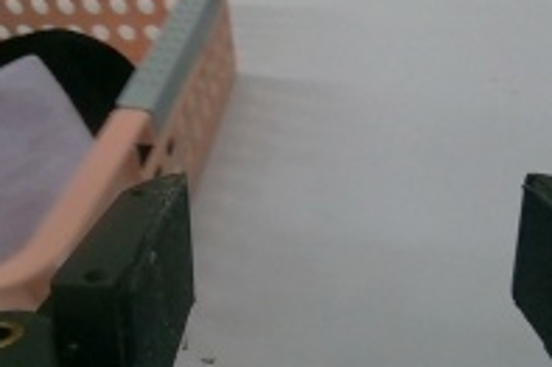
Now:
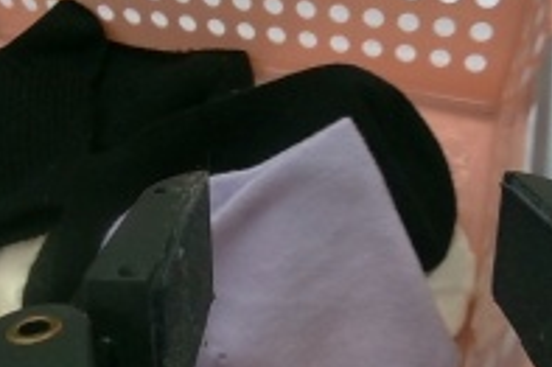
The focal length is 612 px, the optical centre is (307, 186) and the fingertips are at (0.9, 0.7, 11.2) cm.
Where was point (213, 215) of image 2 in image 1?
out of view
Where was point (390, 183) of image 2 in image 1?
[76, 102]
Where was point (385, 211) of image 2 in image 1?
[73, 122]
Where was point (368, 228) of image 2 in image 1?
[59, 136]
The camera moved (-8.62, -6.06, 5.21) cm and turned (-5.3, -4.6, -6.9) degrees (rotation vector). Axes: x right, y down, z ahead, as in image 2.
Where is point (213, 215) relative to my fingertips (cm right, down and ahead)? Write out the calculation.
Same point in image 1: out of view, so can't triangulate
Estimated depth: about 16.2 cm
Right of the camera = (x - centre x) * depth / focal length = (213 - 307) * 16.2 / 612 = -2.5 cm
Down from the camera = (y - centre y) * depth / focal length = (215 - 186) * 16.2 / 612 = 0.8 cm
From the fingertips = (right, down, depth) - fingertips = (-2.5, 0.8, 16.2) - (0.9, 0.7, 11.2) = (-3.4, 0.1, 5.0) cm
Between the fingers? no
